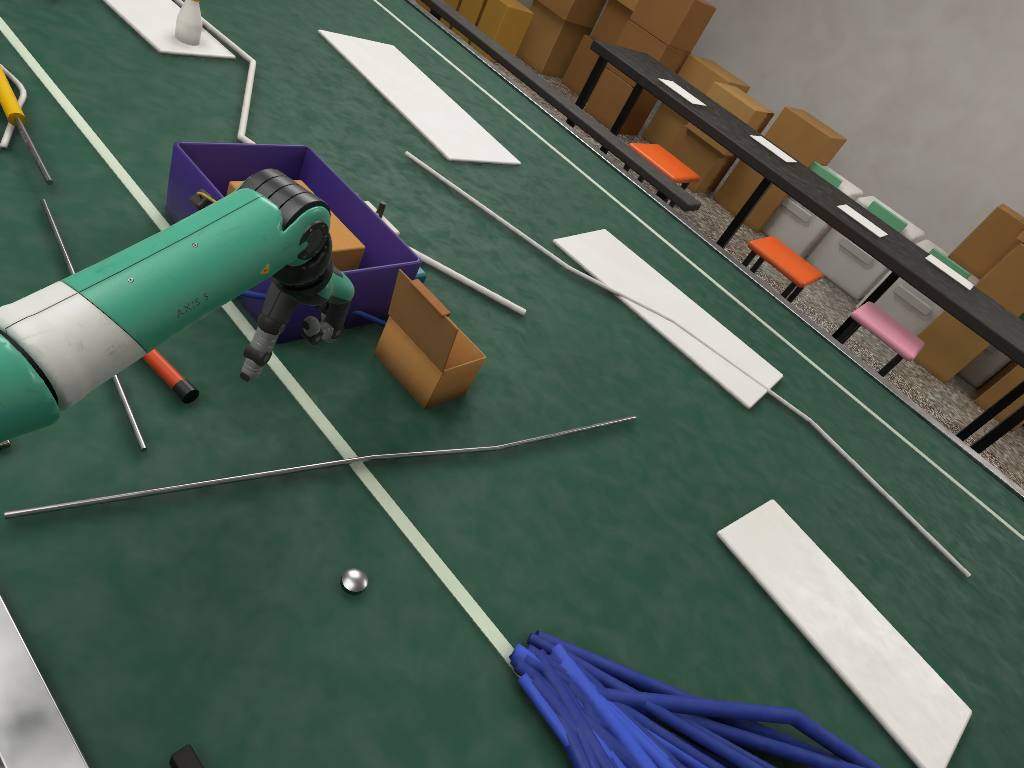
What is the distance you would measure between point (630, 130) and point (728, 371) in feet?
15.570

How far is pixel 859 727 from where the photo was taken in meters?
0.993

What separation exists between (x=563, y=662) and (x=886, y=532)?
96.2cm

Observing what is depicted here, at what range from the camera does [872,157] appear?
6.018 metres

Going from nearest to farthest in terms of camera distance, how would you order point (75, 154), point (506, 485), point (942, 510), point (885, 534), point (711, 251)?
1. point (506, 485)
2. point (75, 154)
3. point (885, 534)
4. point (942, 510)
5. point (711, 251)

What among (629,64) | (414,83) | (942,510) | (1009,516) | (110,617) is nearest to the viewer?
(110,617)

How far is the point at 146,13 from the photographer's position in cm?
163.2

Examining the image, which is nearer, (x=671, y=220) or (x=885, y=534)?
(x=885, y=534)

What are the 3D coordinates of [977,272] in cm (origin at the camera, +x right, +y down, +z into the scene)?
(331.8, -79.5, 475.0)

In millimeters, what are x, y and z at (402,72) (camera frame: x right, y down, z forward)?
(-352, -1000, 2140)

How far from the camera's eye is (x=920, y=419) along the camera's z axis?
1990 mm

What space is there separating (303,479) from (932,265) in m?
3.853

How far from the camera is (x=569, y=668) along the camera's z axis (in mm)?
818

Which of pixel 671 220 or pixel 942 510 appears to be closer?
pixel 942 510

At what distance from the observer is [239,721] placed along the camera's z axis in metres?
0.644

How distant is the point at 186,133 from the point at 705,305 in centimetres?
135.6

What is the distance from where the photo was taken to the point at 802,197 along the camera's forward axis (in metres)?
3.554

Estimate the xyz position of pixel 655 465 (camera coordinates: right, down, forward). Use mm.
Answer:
(267, 152, 1240)

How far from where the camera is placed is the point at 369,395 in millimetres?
1042

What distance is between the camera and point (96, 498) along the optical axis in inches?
28.35

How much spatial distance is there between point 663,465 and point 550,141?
1489 millimetres

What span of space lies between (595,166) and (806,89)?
195.96 inches

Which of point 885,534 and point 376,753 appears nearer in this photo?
point 376,753
